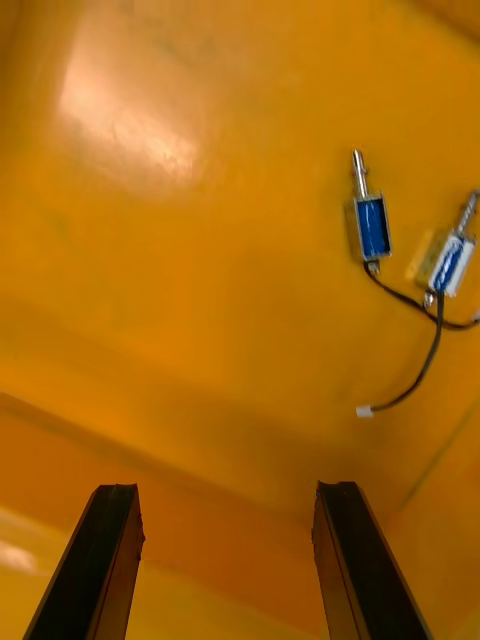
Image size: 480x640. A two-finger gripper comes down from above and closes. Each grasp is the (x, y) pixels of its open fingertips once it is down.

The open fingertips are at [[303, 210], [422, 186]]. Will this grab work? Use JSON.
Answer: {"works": true}

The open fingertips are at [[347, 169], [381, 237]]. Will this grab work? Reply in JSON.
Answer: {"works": false, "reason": "too_narrow"}

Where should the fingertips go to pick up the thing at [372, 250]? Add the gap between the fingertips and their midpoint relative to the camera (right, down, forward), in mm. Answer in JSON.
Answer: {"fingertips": [[326, 210], [403, 197]], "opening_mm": 38, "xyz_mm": [66, -52, 194]}

